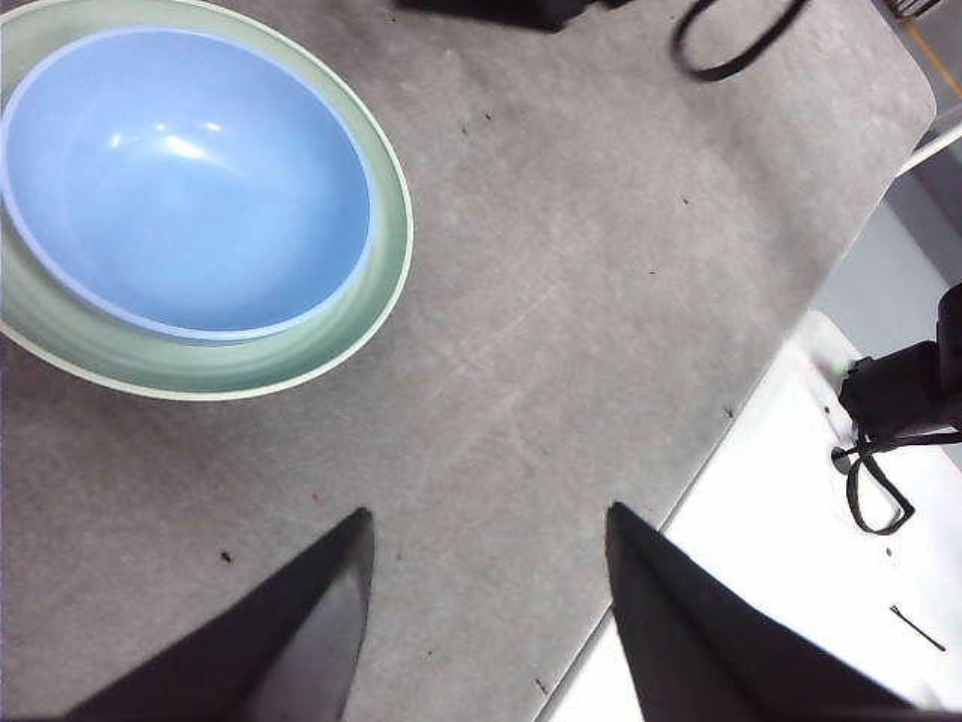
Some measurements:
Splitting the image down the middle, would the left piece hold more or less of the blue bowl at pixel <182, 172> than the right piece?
more
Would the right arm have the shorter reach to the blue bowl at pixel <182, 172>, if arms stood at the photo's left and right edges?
no
